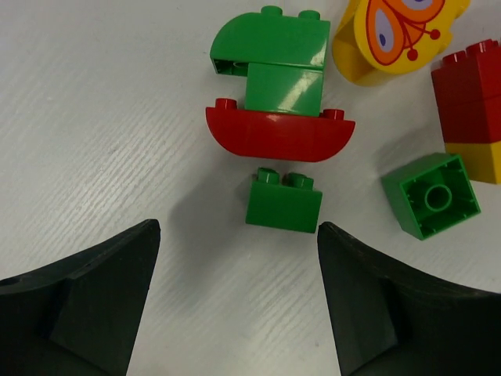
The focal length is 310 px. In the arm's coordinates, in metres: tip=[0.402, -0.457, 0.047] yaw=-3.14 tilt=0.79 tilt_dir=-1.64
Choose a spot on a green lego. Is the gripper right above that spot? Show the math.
Green lego: at (430, 193)
Spot straight below the gripper: (235, 222)
Error right in the image ≈ 0.095 m
Error up in the image ≈ 0.017 m
Image right, in the arm's axes = (cos(yaw), sin(yaw)) = (cos(-3.14), sin(-3.14)) = (-1.000, -0.002)
Image up, in the arm's axes = (-sin(yaw), cos(yaw)) = (0.002, -1.000)
Move = error right × image right + error up × image up = 0.095 × (-1.000, -0.002) + 0.017 × (0.002, -1.000) = (-0.095, -0.017) m
Target = tip + move = (0.402, -0.457) + (-0.095, -0.017) = (0.307, -0.474) m
Length of the move = √((-0.095)² + (-0.017)²) = 0.097 m
Lined up (within 0.02 m)? 0.097 ≥ 0.02, so no
